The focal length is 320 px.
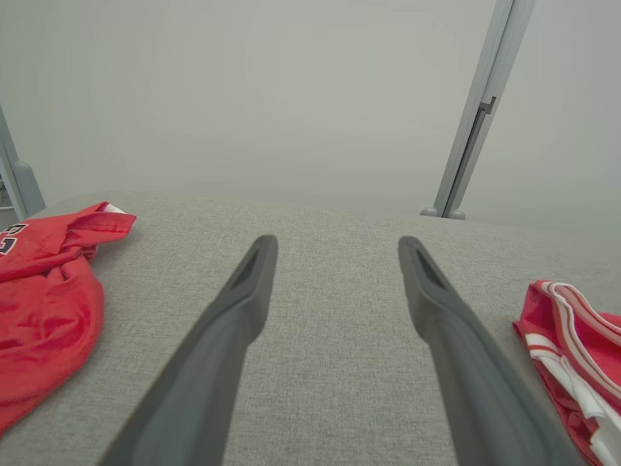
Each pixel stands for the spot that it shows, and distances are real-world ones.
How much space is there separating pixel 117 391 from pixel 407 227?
32.9cm

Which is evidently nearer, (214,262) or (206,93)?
(214,262)

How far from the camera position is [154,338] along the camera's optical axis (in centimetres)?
24.2

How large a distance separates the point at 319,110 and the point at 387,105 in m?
0.142

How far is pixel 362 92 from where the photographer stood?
62.2 centimetres

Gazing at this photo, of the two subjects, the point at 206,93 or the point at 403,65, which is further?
the point at 206,93

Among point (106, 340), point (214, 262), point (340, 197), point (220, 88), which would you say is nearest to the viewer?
point (106, 340)

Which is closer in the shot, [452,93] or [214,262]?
[214,262]

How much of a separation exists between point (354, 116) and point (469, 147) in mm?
267

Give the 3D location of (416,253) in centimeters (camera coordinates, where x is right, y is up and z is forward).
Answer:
(3.1, -0.6, 9.0)

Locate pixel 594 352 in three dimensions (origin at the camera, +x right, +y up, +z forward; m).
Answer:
(0.198, -0.084, 0.197)

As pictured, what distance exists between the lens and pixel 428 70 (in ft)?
1.916

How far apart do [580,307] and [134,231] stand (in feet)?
1.364

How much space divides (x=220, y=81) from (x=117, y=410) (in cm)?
61.1

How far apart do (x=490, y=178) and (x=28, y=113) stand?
1048mm

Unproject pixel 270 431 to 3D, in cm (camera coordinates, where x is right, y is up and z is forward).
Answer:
(-2.3, -11.6, 19.1)

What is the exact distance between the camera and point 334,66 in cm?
60.3

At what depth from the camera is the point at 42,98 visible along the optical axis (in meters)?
0.710

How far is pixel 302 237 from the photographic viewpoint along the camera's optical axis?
1.191 feet

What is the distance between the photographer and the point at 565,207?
69.8 centimetres

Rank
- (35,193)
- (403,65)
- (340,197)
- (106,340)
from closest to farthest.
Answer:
(106,340), (403,65), (340,197), (35,193)

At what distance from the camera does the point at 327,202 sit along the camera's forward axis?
0.762 m

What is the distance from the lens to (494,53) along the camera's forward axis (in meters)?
0.553
